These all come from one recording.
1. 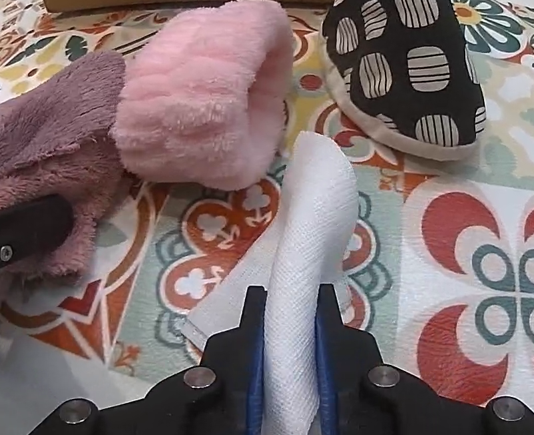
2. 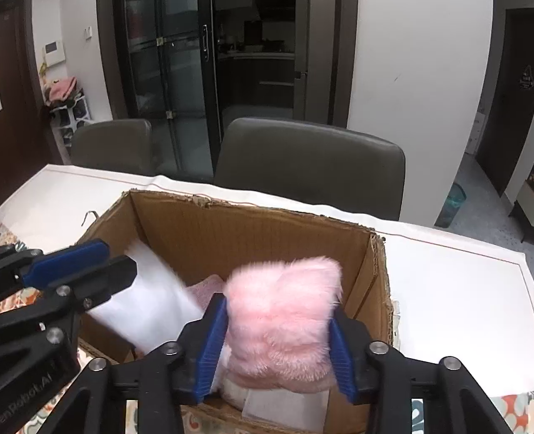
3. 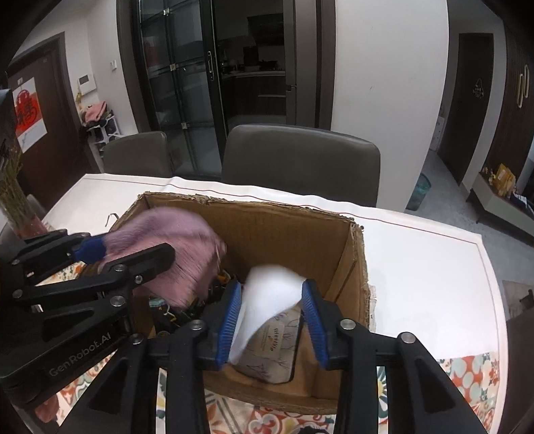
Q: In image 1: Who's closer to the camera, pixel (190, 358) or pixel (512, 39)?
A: Pixel (190, 358).
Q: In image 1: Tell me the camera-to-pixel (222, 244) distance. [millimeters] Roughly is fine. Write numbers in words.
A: One hundred forty-nine millimetres.
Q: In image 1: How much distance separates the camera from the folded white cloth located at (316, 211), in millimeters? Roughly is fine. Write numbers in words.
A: One hundred nineteen millimetres.
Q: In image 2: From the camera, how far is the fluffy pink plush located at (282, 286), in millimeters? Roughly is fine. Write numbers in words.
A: One hundred twenty millimetres.
